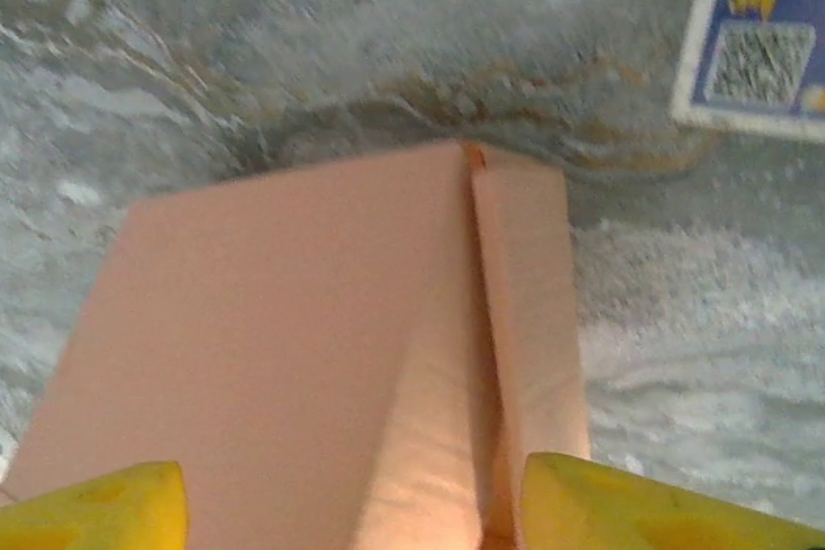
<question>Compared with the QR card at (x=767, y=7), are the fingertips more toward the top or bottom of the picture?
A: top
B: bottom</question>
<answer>B</answer>
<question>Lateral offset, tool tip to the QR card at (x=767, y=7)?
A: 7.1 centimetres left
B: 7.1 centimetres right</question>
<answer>B</answer>
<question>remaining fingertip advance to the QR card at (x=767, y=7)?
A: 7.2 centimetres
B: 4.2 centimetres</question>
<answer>B</answer>
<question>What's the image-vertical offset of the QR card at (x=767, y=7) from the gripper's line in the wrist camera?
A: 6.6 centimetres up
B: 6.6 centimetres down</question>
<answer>A</answer>
